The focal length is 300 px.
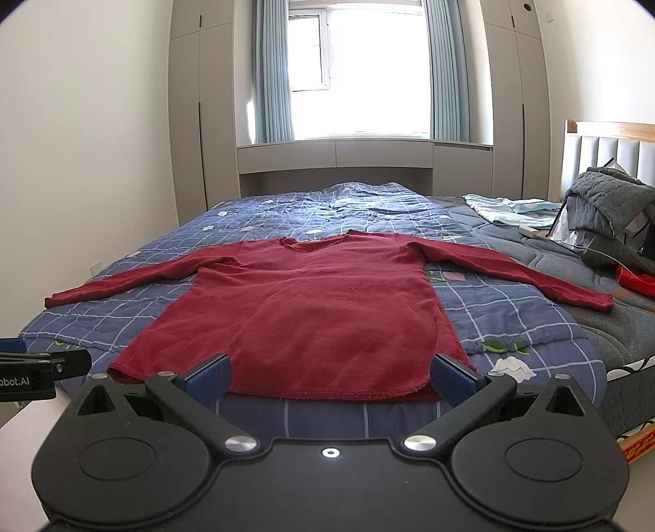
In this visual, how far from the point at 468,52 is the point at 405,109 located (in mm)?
830

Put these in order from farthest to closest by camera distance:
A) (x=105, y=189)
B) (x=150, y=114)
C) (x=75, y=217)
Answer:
(x=150, y=114) → (x=105, y=189) → (x=75, y=217)

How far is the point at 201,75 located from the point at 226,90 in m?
0.259

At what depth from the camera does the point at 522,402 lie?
75 millimetres

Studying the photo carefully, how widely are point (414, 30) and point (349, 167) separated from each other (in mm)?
1594

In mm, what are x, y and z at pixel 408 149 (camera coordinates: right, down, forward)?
(533, -909, 1939)

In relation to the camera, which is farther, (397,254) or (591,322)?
(397,254)

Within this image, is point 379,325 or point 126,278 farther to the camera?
point 126,278

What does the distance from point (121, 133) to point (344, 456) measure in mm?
2069

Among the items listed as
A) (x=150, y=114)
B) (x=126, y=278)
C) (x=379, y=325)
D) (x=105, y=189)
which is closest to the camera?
(x=379, y=325)

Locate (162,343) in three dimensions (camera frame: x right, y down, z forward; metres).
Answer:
(-0.209, 0.077, 0.332)

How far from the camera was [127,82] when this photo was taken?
130.6 centimetres

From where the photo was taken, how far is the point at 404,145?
6.337ft

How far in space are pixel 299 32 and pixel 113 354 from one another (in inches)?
117.33

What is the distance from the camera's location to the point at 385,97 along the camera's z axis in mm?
2272

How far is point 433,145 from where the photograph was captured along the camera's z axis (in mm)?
1912

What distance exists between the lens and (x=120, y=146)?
1396mm

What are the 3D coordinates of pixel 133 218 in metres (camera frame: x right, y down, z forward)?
(-1.252, -0.391, 1.612)

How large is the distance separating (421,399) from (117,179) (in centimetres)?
192.8

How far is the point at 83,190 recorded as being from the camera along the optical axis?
1.149 m

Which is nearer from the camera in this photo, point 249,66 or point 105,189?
point 105,189

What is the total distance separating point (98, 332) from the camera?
1.185 feet

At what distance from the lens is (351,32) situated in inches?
81.91
